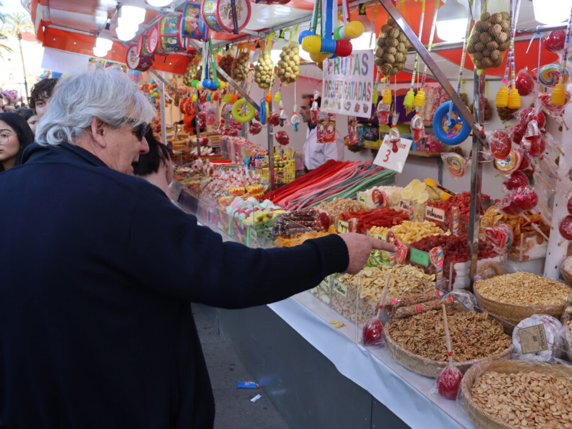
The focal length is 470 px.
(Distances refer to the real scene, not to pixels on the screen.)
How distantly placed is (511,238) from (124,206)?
72.2 inches

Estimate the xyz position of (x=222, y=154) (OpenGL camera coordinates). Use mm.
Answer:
(-782, 739, -5775)

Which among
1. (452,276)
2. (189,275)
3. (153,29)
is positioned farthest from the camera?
(153,29)

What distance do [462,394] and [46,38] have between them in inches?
235

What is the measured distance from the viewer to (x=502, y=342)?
173 centimetres

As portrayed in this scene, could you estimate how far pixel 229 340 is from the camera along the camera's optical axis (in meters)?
3.68

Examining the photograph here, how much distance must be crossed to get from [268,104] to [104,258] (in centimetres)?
305

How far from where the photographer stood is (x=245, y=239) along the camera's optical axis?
3.13 meters

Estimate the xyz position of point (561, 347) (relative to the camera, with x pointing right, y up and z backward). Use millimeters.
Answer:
(960, -464, -1640)

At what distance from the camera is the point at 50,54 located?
5927mm

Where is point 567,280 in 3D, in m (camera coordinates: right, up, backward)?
(1.25, -0.29, -2.08)

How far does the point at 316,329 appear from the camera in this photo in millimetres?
2176

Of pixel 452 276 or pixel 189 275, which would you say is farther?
pixel 452 276

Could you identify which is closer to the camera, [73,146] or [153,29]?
[73,146]

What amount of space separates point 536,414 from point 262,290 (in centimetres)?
91

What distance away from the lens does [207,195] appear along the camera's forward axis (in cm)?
423

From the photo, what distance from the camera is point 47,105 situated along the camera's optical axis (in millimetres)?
1267

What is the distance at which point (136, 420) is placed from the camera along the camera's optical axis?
117cm

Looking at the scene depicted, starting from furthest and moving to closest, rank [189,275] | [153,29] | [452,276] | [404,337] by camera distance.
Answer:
[153,29]
[452,276]
[404,337]
[189,275]

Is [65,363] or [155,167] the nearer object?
[65,363]

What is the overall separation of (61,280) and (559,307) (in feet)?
5.62

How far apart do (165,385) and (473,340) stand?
112cm

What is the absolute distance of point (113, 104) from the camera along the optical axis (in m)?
1.18
